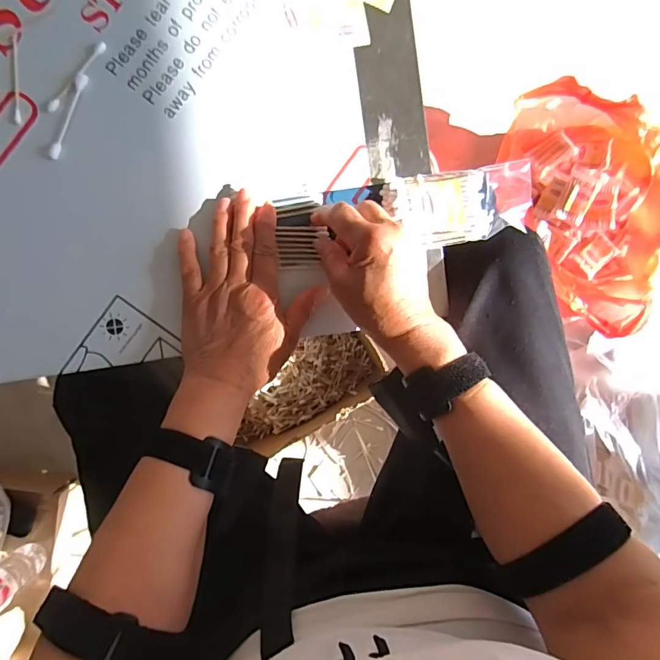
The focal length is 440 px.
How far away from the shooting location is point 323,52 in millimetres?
381

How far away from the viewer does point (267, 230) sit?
0.370m

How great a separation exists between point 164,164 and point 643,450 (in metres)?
0.735

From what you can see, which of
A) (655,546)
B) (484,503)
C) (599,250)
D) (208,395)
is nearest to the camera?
(484,503)

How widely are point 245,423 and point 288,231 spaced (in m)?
0.515

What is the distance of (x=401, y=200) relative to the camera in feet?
1.239

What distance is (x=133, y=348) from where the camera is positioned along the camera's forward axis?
378 millimetres

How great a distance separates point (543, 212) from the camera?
0.779 meters

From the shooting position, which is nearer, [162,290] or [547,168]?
[162,290]

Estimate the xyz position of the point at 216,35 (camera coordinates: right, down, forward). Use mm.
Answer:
(-97, -250, 371)

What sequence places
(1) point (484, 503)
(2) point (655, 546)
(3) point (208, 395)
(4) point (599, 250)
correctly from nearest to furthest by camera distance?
(1) point (484, 503)
(3) point (208, 395)
(2) point (655, 546)
(4) point (599, 250)

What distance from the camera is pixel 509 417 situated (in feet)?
0.947

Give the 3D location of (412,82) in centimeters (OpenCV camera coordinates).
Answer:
(7.3, -21.9, 38.7)

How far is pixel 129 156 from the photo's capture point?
0.368 m

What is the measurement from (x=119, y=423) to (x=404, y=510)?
287 millimetres

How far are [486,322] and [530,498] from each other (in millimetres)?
148

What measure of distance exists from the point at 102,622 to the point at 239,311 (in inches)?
8.46

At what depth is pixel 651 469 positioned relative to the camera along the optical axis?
631mm

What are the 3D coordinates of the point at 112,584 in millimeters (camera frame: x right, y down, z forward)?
(-124, 146, 250)

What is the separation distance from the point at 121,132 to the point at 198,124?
0.207 ft

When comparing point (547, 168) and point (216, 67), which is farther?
point (547, 168)

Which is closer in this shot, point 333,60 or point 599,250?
point 333,60

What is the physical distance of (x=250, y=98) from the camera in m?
0.378
